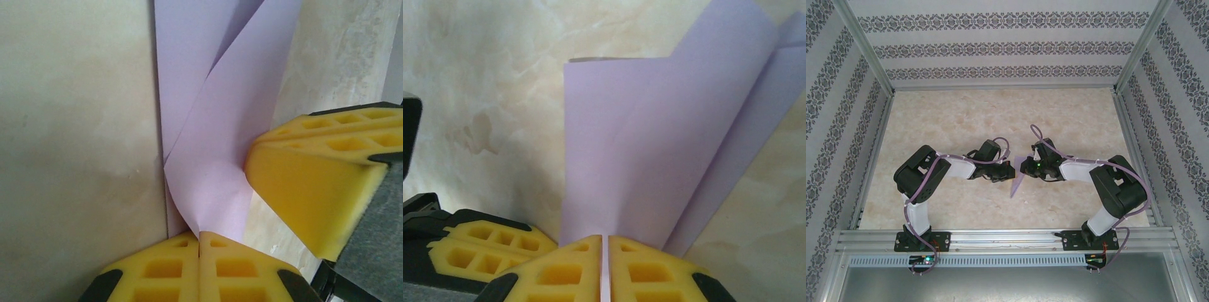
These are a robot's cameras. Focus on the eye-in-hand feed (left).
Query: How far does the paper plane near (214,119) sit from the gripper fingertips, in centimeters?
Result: roughly 4.7 centimeters
